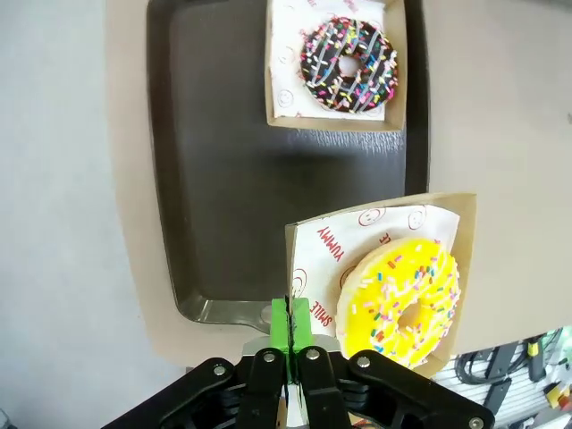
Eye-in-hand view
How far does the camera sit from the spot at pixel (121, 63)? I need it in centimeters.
Approximately 30.8 centimeters
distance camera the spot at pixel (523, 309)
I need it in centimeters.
Approximately 39.0 centimeters
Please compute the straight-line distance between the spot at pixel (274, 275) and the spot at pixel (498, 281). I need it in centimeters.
Approximately 30.8 centimeters
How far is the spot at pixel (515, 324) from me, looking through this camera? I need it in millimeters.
Approximately 399 millimeters
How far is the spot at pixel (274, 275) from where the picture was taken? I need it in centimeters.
Approximately 37.5 centimeters
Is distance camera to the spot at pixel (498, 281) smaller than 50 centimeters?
Yep
